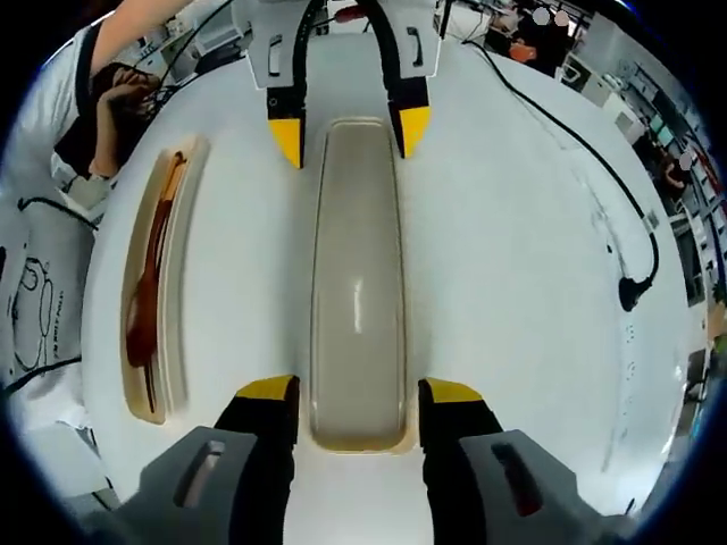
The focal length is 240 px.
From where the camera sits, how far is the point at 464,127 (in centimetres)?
18.4

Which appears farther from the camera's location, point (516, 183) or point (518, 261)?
point (516, 183)

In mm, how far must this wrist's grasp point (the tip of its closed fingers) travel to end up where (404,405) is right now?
26

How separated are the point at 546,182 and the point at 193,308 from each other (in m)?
0.314

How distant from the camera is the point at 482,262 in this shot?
14.1cm

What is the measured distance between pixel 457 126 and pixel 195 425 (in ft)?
1.059

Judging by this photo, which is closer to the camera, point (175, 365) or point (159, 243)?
point (175, 365)

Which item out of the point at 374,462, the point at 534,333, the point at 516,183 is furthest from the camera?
the point at 516,183

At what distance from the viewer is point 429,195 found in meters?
0.156

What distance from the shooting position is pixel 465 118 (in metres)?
0.189

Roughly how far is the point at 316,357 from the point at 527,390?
138 millimetres

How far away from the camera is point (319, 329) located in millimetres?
129

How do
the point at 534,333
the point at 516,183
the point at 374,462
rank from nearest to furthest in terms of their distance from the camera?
the point at 374,462 < the point at 534,333 < the point at 516,183

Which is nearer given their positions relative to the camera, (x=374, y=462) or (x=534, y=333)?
(x=374, y=462)

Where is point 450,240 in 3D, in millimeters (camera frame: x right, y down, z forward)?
(58, -21, 146)

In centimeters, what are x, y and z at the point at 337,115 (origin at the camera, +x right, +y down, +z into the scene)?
(-2.1, -14.4, 18.6)

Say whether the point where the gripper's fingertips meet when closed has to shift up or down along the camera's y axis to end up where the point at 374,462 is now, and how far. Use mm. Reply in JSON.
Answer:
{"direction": "down", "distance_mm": 53}

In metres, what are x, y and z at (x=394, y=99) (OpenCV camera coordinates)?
(0.021, -0.106, 0.118)

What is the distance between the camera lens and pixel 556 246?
14.6cm

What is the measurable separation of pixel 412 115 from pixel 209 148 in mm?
189

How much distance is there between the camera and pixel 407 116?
0.129 metres

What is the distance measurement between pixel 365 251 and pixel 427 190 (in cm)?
6.5

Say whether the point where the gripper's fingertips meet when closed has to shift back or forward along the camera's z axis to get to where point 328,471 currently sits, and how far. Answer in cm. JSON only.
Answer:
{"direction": "back", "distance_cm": 2.5}

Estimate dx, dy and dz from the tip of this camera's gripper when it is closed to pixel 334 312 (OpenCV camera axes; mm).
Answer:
(-26, -33, 4)

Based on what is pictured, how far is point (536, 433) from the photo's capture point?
0.104m

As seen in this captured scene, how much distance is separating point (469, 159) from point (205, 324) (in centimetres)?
23.3

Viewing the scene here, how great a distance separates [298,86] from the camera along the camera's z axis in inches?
4.03
